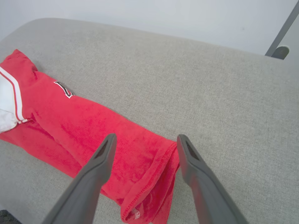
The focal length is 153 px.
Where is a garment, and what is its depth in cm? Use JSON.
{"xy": [79, 124], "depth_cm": 24.2}
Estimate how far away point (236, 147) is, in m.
0.228
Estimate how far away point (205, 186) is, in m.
0.069
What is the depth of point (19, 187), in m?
0.254
